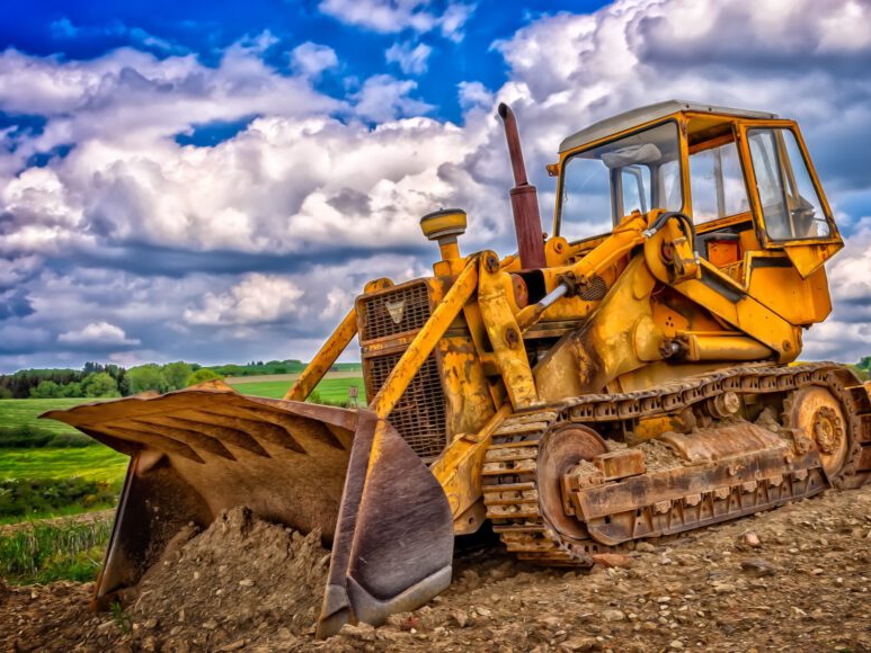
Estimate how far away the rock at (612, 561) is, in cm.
577.3
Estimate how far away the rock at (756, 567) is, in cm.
544.5
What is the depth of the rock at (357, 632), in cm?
453.9
